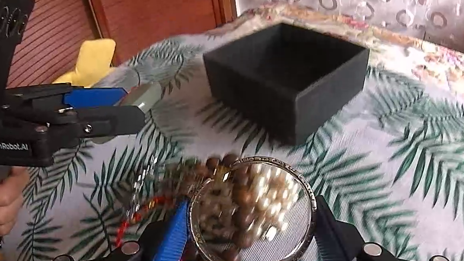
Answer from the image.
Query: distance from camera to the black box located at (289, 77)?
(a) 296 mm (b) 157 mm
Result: a
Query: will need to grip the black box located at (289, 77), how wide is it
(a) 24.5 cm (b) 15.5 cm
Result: b
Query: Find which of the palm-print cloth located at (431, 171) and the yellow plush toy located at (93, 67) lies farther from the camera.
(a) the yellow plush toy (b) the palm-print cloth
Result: a
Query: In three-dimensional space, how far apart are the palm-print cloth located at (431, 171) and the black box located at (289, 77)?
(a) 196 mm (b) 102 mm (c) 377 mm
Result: a
